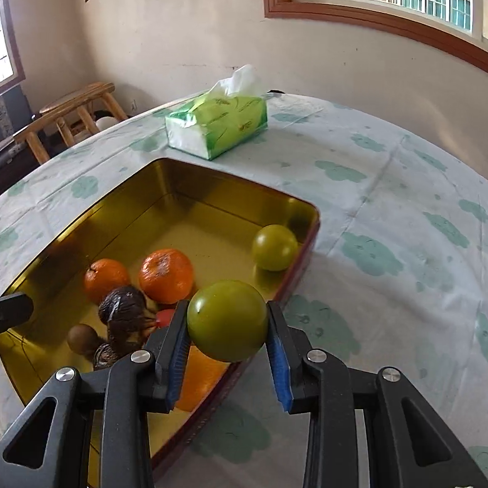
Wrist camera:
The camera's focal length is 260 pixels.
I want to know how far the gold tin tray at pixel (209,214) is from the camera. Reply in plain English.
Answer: From the viewpoint of this photo, the gold tin tray at pixel (209,214) is 257mm away.
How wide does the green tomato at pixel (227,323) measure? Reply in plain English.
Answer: Width-wise, the green tomato at pixel (227,323) comes in at 33mm.
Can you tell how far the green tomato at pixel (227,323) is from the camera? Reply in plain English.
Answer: Judging by eye, the green tomato at pixel (227,323) is 98mm from the camera.
